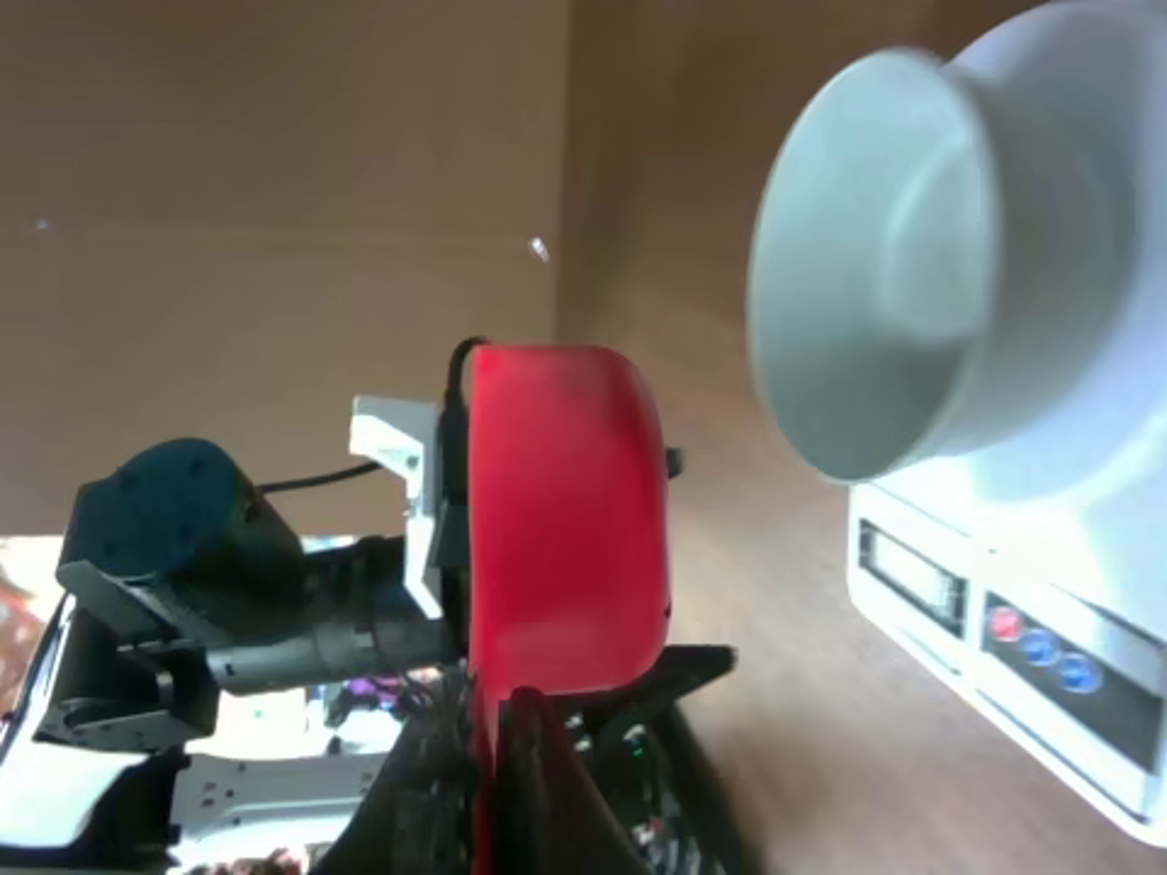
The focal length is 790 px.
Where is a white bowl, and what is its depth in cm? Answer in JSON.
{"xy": [934, 258], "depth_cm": 25.4}
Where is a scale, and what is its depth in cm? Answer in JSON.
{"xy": [1066, 569], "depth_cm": 22.9}
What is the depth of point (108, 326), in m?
1.00
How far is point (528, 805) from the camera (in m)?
0.07
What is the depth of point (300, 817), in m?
0.51
